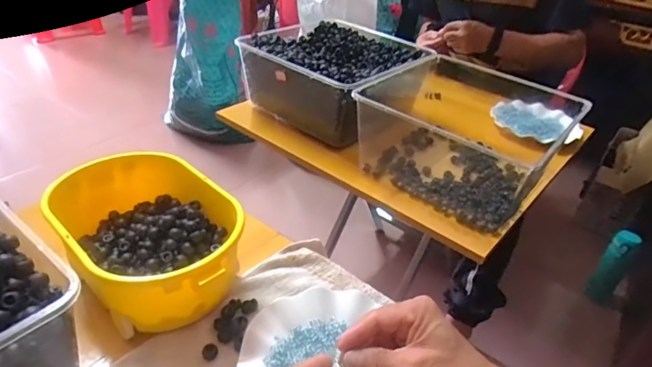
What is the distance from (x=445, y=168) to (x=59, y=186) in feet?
1.995

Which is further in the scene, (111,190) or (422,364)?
(111,190)

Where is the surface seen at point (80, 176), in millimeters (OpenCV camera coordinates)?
(-300, -8, 545)

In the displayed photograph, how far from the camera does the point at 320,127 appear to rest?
32.90 inches

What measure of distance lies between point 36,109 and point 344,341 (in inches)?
81.39

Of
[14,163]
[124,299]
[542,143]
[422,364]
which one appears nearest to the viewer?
[422,364]

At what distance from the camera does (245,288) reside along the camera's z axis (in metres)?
0.533

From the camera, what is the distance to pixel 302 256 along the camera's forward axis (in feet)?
1.912

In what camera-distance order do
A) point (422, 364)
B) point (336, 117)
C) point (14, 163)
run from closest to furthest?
point (422, 364) → point (336, 117) → point (14, 163)

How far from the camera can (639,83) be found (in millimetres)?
1367

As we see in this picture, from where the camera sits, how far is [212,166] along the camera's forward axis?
182.5 centimetres

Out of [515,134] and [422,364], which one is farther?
[515,134]

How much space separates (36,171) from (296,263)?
5.035 ft

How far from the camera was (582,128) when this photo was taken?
0.935 m

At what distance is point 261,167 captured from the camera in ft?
5.800

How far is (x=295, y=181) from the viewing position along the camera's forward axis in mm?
1731

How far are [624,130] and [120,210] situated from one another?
1.498 metres

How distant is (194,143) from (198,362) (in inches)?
58.86

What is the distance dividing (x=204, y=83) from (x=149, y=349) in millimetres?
1236

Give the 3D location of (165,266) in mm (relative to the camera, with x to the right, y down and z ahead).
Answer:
(-174, 90, 481)

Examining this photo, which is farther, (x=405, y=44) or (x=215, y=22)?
(x=215, y=22)

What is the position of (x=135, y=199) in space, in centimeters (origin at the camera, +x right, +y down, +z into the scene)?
(-25.9, 2.2, 60.5)

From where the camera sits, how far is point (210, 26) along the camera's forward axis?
142.8 centimetres
